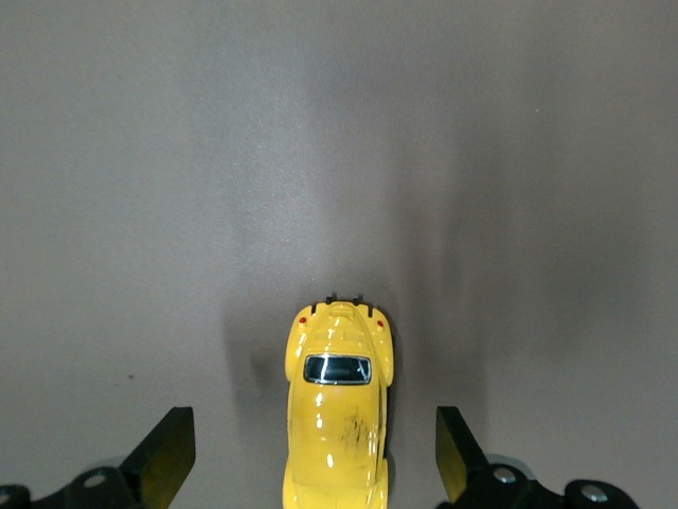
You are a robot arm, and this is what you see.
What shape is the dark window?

It is roughly rectangular with rounded corners.

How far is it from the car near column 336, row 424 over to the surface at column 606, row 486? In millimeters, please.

85 mm

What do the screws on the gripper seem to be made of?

The screws seem to be made of shiny metal.

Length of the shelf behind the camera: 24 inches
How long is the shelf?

24 inches.

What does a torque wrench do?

It tightens a bolt or nut to a chosen torque.

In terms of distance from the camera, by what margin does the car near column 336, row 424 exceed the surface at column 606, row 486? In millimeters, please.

55 mm

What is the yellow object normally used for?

It looks like a toy car, which is normally used for play.

